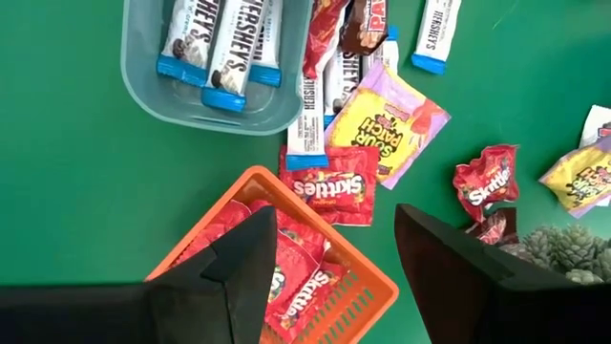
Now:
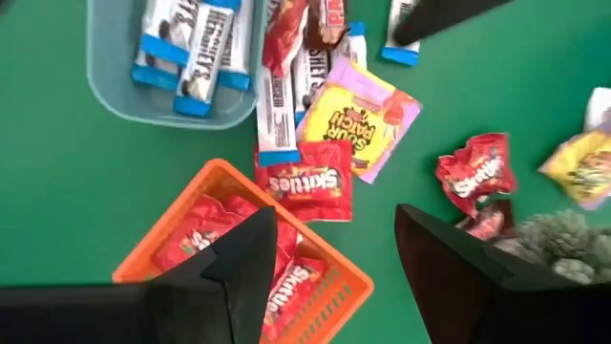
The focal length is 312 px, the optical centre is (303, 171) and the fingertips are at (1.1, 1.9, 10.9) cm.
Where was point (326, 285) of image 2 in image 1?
[344, 289]
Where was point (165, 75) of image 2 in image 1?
[190, 68]
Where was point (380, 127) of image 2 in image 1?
[407, 135]
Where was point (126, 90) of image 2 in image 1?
[153, 84]
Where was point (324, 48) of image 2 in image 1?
[358, 51]
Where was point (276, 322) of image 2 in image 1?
[294, 326]
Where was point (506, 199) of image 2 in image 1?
[511, 207]
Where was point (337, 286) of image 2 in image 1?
[356, 290]
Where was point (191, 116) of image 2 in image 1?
[223, 111]
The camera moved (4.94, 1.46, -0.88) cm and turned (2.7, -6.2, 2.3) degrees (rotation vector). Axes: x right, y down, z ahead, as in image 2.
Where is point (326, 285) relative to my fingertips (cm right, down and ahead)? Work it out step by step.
Match in image 1: (344, 289)
Lens distortion: small
Corrected for the turn = (344, 289) rotated by (-2.7, 6.2, -2.3) degrees = (385, 306)
Parallax in x = 385 - 326 = 59 px
Pixels from centre = 385 - 303 = 82 px
Depth = (focal length * move right - pixels from centre * move ahead) / parallax = (312 * 4.94 - 82 * (-0.88)) / 59 = (1541.28 - (-72.16)) / 59 = 1613.44 / 59 = 27.3 cm
Right of the camera = (x - centre x) * depth / focal length = (326 - 303) * 27.3 / 312 = 2.0 cm
Down from the camera = (y - centre y) * depth / focal length = (285 - 171) * 27.3 / 312 = 10.0 cm
From the fingertips = (right, down, depth) - fingertips = (2.0, 10.0, 27.3) - (1.1, 1.9, 10.9) = (0.9, 8.1, 16.4) cm
Between the fingers? no
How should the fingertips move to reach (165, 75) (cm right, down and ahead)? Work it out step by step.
Match in image 1: (190, 68)
Lens distortion: small
Corrected for the turn = (190, 68) rotated by (-2.7, 6.2, -2.3) degrees = (225, 91)
Parallax in x = 225 - 165 = 60 px
Pixels from centre = 225 - 303 = -78 px
Depth = (focal length * move right - pixels from centre * move ahead) / parallax = (312 * 4.94 - (-78) * (-0.88)) / 60 = (1541.28 - 68.64) / 60 = 1472.64 / 60 = 24.5 cm
Right of the camera = (x - centre x) * depth / focal length = (165 - 303) * 24.5 / 312 = -10.8 cm
Down from the camera = (y - centre y) * depth / focal length = (75 - 171) * 24.5 / 312 = -7.5 cm
From the fingertips = (right, down, depth) - fingertips = (-10.8, -7.5, 24.5) - (1.1, 1.9, 10.9) = (-11.9, -9.4, 13.6) cm
Between the fingers? no
